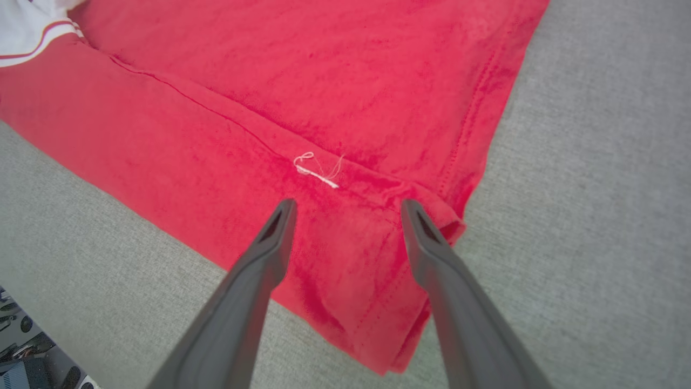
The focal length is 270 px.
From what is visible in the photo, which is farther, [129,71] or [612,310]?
[129,71]

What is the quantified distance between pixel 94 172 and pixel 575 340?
289 millimetres

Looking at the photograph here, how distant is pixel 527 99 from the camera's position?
5.51 inches

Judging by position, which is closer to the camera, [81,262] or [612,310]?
[612,310]

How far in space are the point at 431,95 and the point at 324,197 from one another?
0.263ft

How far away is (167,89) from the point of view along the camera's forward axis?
169 mm

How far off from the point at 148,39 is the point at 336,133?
15.9 centimetres

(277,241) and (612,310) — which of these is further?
(612,310)

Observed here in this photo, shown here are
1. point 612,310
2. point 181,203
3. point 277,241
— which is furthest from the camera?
point 181,203

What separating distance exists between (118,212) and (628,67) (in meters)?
0.317

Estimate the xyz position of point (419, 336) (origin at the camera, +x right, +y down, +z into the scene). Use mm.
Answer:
(35, 67, 123)

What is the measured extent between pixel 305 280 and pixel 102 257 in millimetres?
131

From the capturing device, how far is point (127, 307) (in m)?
0.150

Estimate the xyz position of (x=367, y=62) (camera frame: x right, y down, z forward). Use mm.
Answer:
(14, -76, 154)

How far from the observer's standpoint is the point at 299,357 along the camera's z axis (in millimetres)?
129

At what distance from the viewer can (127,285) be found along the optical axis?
15.2cm

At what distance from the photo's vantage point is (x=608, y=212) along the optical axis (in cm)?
12.4

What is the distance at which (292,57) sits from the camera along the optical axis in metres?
0.161

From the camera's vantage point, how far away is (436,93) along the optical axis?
142mm

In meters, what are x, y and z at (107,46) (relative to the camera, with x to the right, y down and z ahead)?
(-0.176, -0.109, 0.188)

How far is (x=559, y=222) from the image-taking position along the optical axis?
0.125 metres

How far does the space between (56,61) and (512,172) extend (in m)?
0.319

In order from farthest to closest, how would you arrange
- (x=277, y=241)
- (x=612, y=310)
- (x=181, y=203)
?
(x=181, y=203) → (x=612, y=310) → (x=277, y=241)
